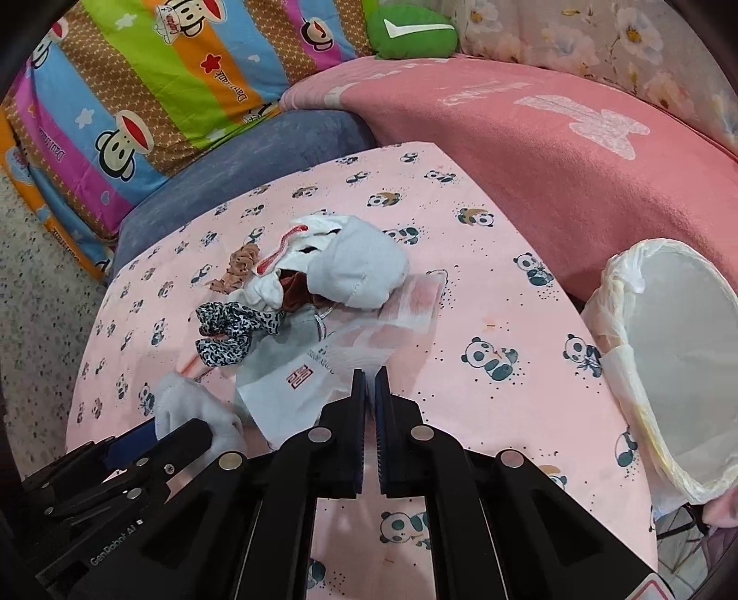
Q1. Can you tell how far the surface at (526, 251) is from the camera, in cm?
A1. That's 20.9 cm.

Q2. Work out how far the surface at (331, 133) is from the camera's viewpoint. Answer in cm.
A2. Around 57.6 cm.

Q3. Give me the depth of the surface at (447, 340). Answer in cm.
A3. Maybe 18.3 cm.

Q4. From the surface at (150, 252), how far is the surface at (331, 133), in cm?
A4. roughly 47.3 cm

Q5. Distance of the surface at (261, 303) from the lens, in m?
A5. Maybe 0.200 m.

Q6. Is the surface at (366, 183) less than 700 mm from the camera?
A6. yes

